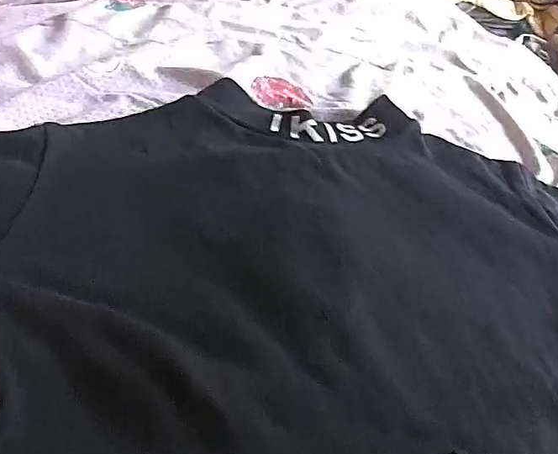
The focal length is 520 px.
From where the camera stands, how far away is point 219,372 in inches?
7.57

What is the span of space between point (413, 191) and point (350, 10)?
1.335ft

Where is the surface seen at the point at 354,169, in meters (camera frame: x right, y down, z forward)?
(0.048, -0.037, 0.325)

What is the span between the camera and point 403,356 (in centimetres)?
22.3

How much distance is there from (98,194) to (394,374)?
16.8cm

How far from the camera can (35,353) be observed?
173 mm

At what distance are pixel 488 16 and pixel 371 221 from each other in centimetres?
160.6

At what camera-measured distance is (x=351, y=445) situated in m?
0.178

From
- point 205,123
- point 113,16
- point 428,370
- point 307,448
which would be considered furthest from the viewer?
point 113,16

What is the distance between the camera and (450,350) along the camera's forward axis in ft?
0.765

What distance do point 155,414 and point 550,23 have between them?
76.93 inches

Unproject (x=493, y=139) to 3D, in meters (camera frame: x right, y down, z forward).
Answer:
(0.198, -0.085, 0.446)

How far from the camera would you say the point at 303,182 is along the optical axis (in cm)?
29.7

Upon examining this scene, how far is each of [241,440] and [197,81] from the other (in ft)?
0.967

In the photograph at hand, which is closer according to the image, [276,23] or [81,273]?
[81,273]

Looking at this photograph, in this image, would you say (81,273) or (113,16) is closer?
(81,273)

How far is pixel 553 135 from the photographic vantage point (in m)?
0.533

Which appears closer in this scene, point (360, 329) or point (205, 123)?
point (360, 329)

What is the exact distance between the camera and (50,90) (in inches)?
13.48

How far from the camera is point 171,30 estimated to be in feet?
1.565

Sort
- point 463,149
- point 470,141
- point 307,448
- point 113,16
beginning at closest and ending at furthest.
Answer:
point 307,448 → point 463,149 → point 470,141 → point 113,16

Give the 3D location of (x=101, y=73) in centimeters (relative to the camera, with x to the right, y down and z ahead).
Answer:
(-13.0, -12.0, 36.7)

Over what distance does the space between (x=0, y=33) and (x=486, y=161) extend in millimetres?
433
